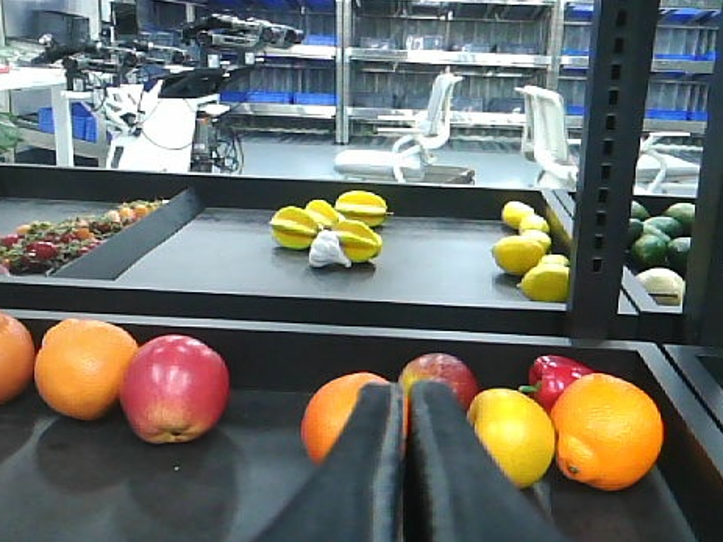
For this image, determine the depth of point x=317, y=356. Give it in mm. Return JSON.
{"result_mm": 823}
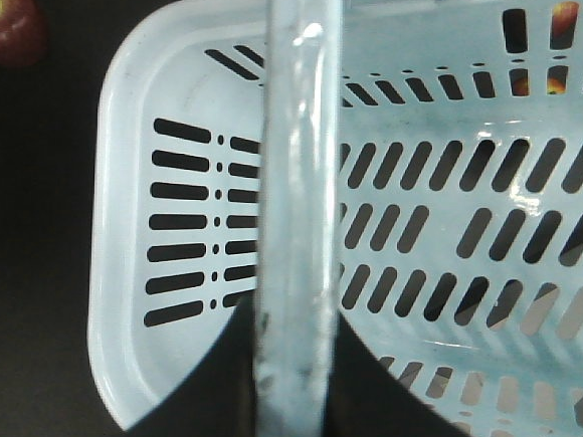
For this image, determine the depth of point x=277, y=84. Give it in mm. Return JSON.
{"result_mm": 88}
